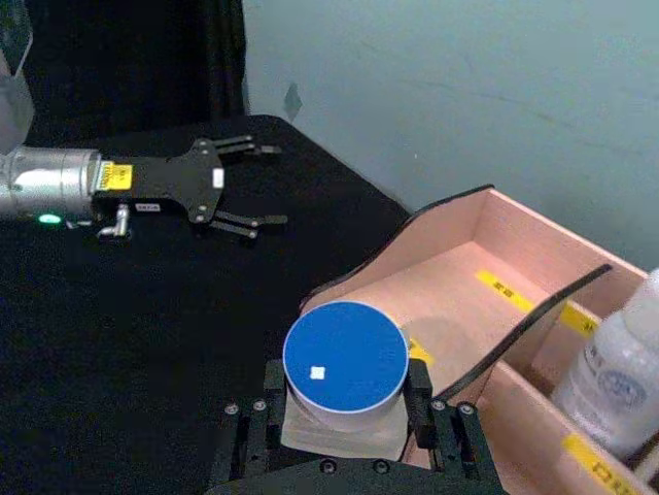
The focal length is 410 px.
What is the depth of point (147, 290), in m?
0.42
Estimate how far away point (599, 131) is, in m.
0.33
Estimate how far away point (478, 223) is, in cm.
36.0
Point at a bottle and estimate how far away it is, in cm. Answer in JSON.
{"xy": [608, 391], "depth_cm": 19.0}
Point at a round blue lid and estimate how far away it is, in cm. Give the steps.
Pixel: (344, 350)
Edges: (283, 357), (407, 357)
Span in the image = 407 - 283 = 124 px
Physical span ≈ 4.5 cm
Distance from the camera = focal length * physical span / span in the image = 410 * 4.5 / 124 = 14.9 cm
